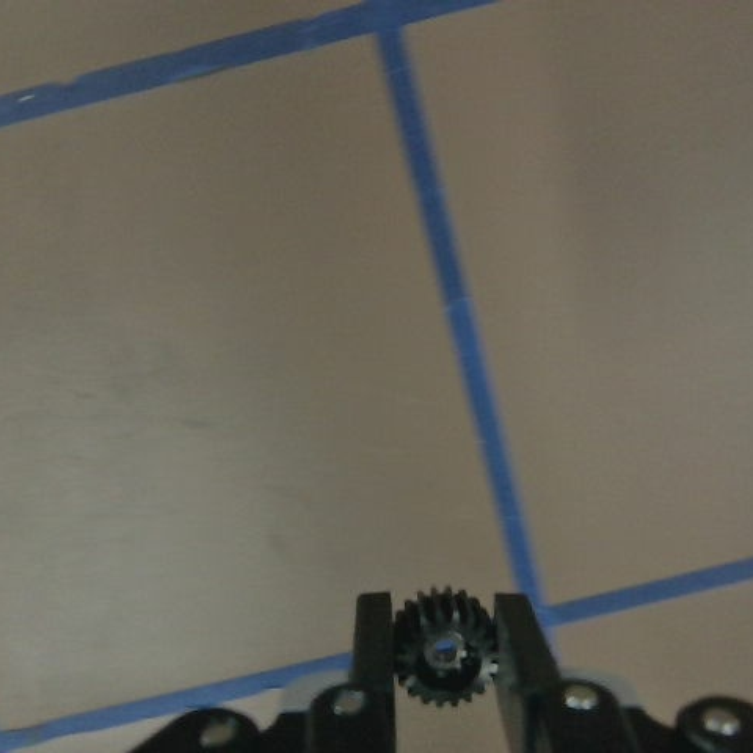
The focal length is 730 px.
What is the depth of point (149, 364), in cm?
27.4
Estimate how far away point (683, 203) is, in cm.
26.8
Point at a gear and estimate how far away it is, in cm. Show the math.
Position in the image: (443, 631)
Edges: (445, 589), (445, 702)
Span in the image = 702 − 589 = 113 px
Real span ≈ 2.1 cm
Depth = focal length × real span / span in the image = 730 × 2.1 / 113 = 13.6 cm
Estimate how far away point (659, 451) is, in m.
0.290
